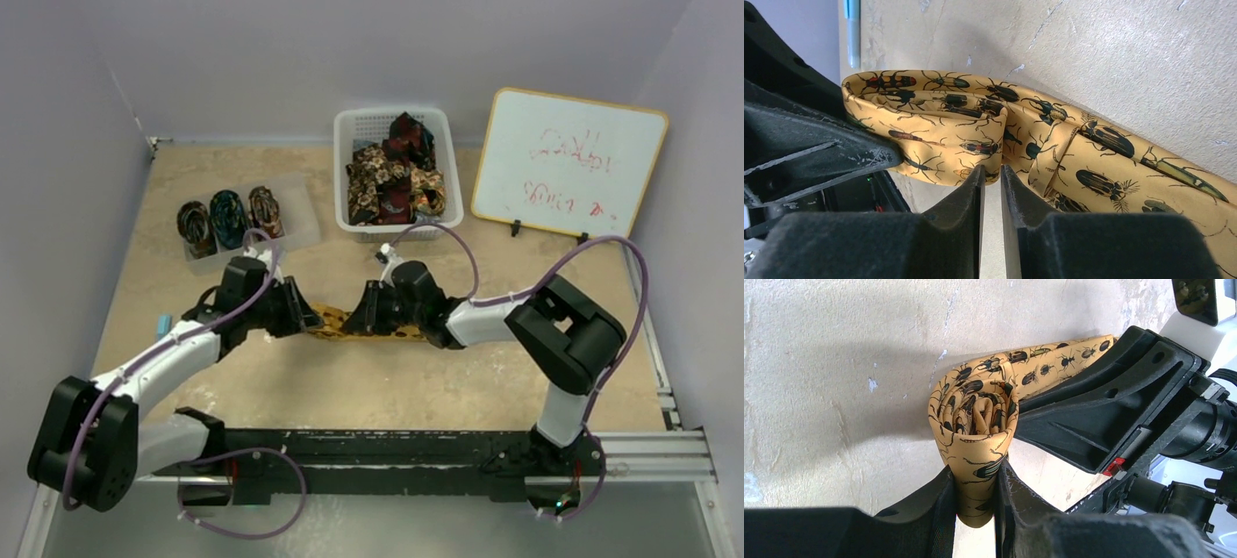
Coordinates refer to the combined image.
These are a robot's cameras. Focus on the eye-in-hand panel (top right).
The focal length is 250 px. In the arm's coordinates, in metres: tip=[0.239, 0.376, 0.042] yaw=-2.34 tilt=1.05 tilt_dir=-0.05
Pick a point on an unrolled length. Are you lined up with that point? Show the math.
Unrolled length: at (1104, 174)
Where the gripper would land if lowered straight down: (1027, 160)
Error right in the picture: about 0.057 m
Error up in the picture: about 0.007 m, ignoring height (the point only appears below the landing spot because of the viewpoint)
Picture right, in the arm's axes = (cos(yaw), sin(yaw)) = (cos(-2.34), sin(-2.34)) = (-0.696, -0.718)
Picture up, in the arm's axes = (-sin(yaw), cos(yaw)) = (0.718, -0.696)
Move = error right * picture right + error up * picture up = 0.057 * (-0.696, -0.718) + 0.007 * (0.718, -0.696) = (-0.035, -0.046) m
New position = tip + move = (0.239, 0.376) + (-0.035, -0.046) = (0.204, 0.330) m
Length of the move = sqrt((-0.035)^2 + (-0.046)^2) = 0.058 m
Lined up (within 0.02 m)? 0.058 >= 0.02, so no
